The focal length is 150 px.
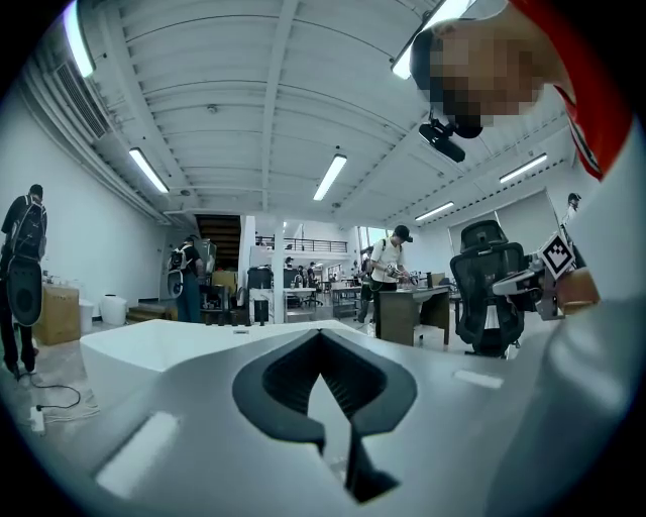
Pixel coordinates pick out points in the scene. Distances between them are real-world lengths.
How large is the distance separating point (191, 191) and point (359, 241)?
471.5 centimetres

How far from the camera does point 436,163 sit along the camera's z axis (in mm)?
2212

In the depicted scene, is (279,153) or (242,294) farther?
(242,294)

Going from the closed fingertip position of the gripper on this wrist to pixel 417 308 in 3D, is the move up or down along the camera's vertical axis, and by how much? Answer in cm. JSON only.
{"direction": "down", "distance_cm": 55.6}

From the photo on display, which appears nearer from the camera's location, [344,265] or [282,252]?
[282,252]

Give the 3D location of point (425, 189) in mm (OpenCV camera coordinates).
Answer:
(2533, -1624, 3071)

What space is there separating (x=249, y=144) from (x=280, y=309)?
3303 millimetres

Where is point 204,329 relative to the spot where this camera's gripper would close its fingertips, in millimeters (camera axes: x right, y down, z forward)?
(-841, 474, 771)

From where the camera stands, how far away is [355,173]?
8.921 ft

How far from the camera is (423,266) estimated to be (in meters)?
4.71

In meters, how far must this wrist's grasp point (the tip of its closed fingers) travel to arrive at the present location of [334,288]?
3.86

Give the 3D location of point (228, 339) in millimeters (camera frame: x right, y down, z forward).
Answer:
(-558, 508, 781)

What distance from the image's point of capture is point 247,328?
3.333 ft

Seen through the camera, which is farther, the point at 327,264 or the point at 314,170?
the point at 327,264

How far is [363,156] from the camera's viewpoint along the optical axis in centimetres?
227.9

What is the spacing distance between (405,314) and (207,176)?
392.3 cm

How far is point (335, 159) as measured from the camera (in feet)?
6.50

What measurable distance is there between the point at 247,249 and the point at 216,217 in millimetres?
1294

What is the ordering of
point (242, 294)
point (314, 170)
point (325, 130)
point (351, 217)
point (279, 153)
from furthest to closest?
point (351, 217) > point (242, 294) > point (314, 170) > point (279, 153) > point (325, 130)

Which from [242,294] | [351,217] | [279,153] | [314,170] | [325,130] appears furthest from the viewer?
[351,217]

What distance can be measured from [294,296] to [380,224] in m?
3.41

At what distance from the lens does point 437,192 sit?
310.9cm

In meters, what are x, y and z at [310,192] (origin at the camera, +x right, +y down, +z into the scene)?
(-0.225, -1.481, 3.343)

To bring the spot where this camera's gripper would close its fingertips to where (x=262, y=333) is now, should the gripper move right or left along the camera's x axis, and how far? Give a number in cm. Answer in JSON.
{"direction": "left", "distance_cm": 40.1}

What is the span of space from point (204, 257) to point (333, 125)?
3954mm

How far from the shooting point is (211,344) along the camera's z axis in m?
0.67

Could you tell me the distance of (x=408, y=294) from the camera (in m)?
1.36
